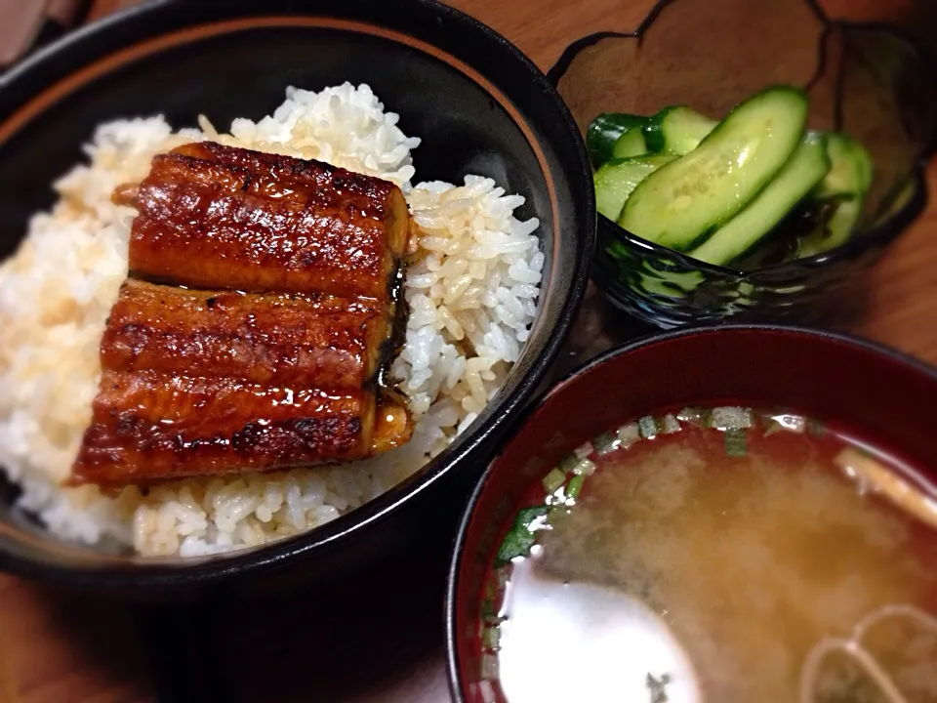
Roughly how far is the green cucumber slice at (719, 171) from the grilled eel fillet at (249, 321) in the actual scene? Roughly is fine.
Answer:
Approx. 5 inches
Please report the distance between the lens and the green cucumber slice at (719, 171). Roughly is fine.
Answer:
Approx. 11 inches
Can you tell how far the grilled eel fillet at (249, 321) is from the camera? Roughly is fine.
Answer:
Approx. 10 inches
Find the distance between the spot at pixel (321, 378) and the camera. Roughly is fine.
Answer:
Approx. 10 inches
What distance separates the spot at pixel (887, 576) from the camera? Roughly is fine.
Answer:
Approx. 10 inches
